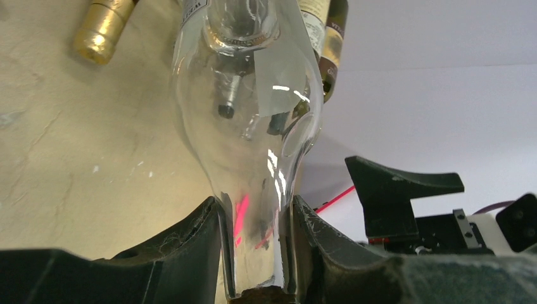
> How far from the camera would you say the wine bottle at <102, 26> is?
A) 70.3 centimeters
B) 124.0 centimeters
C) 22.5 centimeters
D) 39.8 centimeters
C
